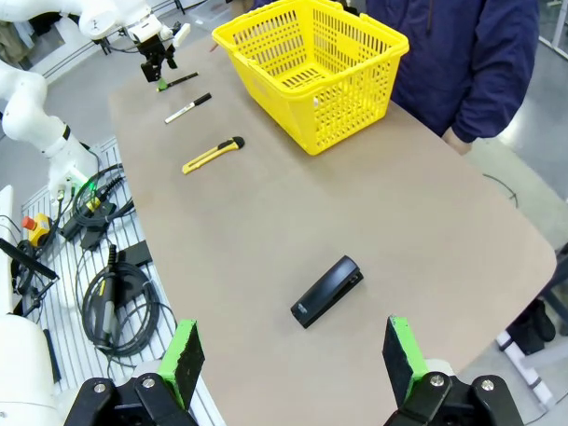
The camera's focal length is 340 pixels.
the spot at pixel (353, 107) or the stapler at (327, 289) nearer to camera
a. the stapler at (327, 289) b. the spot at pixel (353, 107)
a.

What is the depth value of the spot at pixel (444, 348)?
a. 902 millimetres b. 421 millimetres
b.

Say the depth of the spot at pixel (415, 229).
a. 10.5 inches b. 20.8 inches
b.

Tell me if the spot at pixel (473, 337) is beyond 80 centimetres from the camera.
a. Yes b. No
b.

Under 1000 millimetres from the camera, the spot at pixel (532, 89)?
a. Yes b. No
b.

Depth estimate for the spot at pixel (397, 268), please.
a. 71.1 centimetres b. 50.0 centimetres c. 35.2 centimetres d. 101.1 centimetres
b.

